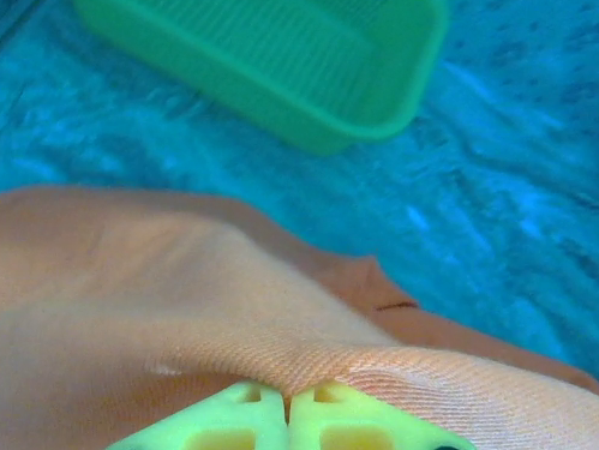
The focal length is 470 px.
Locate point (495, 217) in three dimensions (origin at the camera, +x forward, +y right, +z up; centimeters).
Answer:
(54.6, 22.2, 0.8)

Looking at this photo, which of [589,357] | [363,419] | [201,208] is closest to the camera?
[363,419]

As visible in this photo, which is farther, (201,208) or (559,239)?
(559,239)

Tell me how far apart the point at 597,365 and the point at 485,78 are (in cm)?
37.6

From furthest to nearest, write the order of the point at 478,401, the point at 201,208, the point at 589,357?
the point at 589,357 > the point at 201,208 > the point at 478,401

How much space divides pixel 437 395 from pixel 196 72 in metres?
0.401

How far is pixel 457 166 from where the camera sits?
560mm

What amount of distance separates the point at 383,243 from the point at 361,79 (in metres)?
0.201

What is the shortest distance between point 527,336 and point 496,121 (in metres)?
0.276

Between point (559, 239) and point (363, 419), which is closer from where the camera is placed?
point (363, 419)

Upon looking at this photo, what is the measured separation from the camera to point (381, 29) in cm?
56.3

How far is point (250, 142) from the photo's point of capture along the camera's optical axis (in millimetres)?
476

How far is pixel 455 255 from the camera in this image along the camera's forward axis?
0.506 meters

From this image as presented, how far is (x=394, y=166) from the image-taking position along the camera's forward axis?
1.731 feet

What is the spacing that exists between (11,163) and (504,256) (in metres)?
0.500

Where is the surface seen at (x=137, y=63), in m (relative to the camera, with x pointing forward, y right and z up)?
(0.468, -0.165, 0.165)

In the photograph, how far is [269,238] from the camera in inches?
16.03

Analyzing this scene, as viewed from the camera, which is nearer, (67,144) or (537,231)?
(67,144)

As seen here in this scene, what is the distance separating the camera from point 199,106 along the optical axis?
0.472 meters

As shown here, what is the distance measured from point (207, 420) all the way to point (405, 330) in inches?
14.05

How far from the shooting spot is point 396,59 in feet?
1.712

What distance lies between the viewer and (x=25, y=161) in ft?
1.285

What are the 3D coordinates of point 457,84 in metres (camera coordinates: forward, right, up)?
(0.619, 0.205, 0.183)
